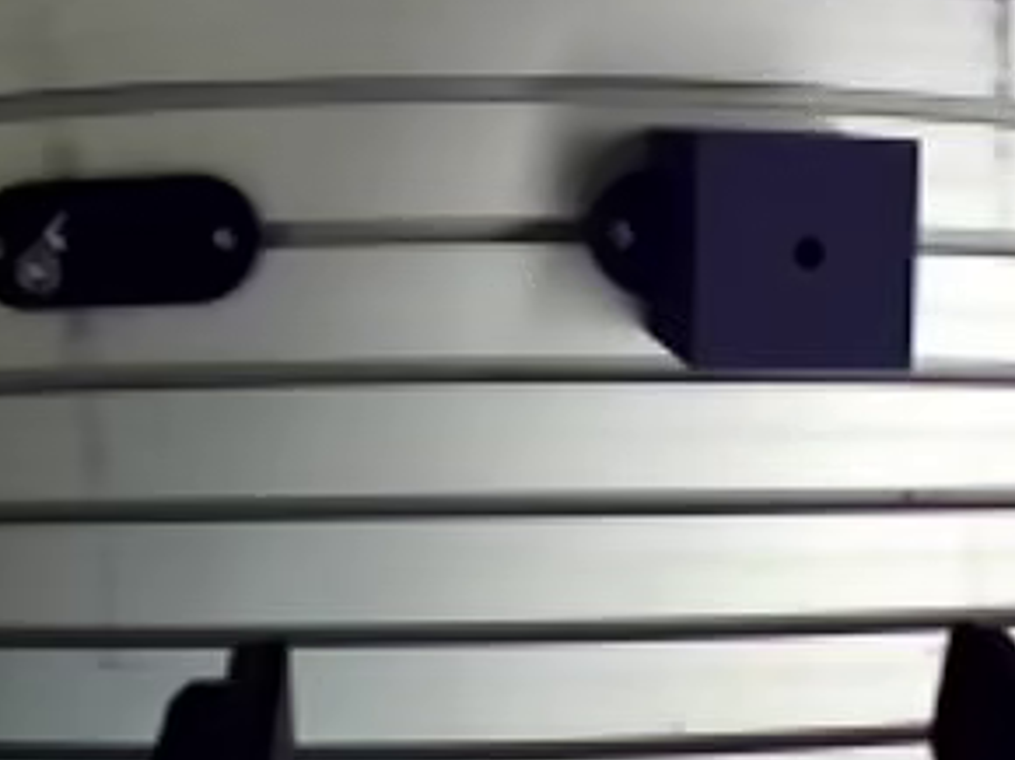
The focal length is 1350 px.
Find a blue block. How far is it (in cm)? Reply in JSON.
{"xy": [796, 295], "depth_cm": 40.1}
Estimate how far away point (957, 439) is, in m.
0.486
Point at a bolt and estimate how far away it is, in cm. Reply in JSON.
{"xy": [36, 264], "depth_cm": 42.0}
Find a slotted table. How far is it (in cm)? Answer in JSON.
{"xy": [659, 558], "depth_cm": 50.0}
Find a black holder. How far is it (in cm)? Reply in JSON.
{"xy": [155, 236], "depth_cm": 45.3}
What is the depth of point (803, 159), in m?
0.389
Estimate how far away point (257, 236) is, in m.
0.457
